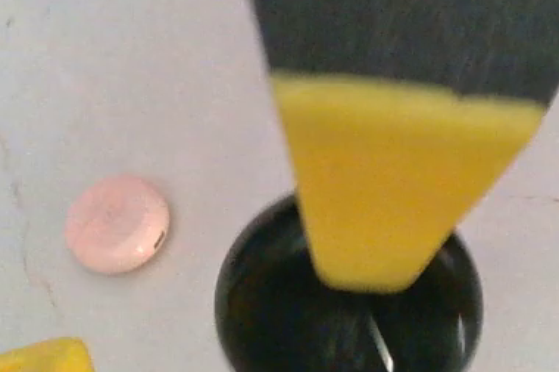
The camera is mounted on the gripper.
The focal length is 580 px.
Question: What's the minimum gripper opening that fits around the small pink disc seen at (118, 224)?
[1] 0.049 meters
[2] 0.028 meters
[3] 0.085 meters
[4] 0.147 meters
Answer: [1] 0.049 meters

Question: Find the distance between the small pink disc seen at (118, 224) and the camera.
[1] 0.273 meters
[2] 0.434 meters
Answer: [1] 0.273 meters

